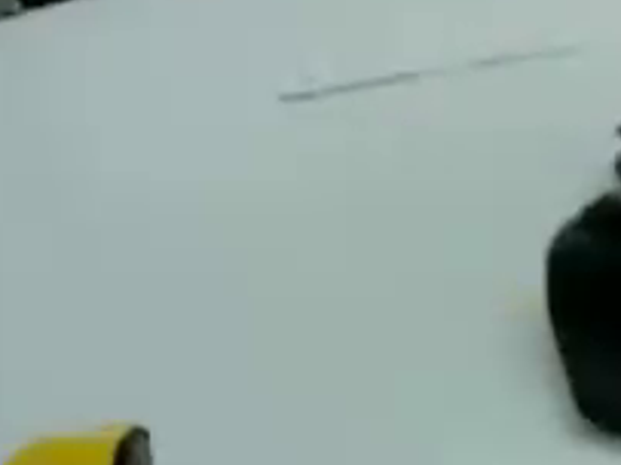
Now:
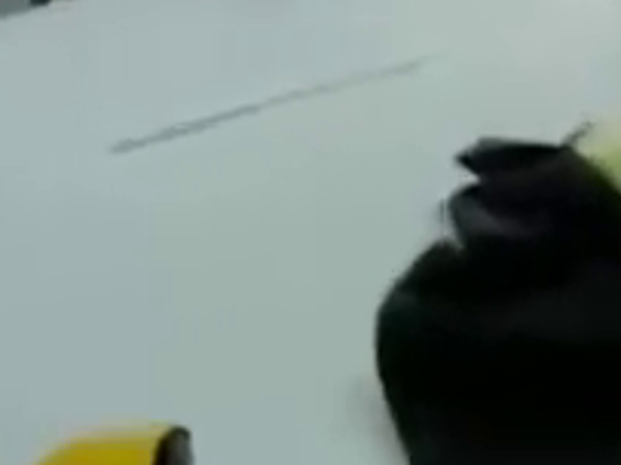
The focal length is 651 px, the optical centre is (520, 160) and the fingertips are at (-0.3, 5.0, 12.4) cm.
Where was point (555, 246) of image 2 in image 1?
out of view
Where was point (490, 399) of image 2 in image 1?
out of view
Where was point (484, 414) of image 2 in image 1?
out of view
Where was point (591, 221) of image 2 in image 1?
out of view
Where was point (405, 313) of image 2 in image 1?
[576, 249]
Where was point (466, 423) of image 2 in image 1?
out of view
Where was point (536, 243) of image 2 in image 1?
out of view
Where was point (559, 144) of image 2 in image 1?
out of view
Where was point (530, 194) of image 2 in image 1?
out of view
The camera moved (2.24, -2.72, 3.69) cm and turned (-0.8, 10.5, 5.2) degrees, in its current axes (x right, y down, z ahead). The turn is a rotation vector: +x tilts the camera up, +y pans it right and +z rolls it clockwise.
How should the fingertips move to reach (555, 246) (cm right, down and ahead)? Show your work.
Same point in image 1: out of view, so can't triangulate
Depth: about 28.0 cm
Right of the camera = (x - centre x) * depth / focal length = (555 - 520) * 28.0 / 651 = 1.5 cm
Down from the camera = (y - centre y) * depth / focal length = (246 - 160) * 28.0 / 651 = 3.7 cm
Offset = (right, down, depth) - fingertips = (1.5, 3.7, 28.0) - (-0.3, 5.0, 12.4) = (1.8, -1.3, 15.6) cm
Between the fingers? no
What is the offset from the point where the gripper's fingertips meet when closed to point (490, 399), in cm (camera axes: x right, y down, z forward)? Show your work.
Same point in image 1: out of view, so can't triangulate
Depth: about 24.9 cm
Right of the camera: about -1.2 cm
Down from the camera: about 9.6 cm
Offset = (right, down, depth) - fingertips = (-1.2, 9.6, 24.9) - (-0.3, 5.0, 12.4) = (-0.9, 4.6, 12.5) cm
Between the fingers? no
